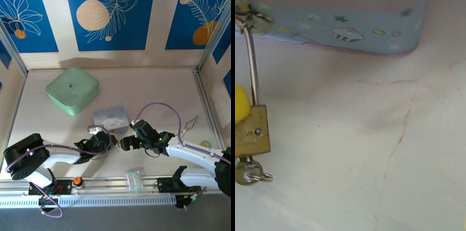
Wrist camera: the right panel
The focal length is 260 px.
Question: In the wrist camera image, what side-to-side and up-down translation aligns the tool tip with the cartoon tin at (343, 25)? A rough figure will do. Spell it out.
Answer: Right by zero centimetres and up by six centimetres

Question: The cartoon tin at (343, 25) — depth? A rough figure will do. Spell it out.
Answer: Thirteen centimetres

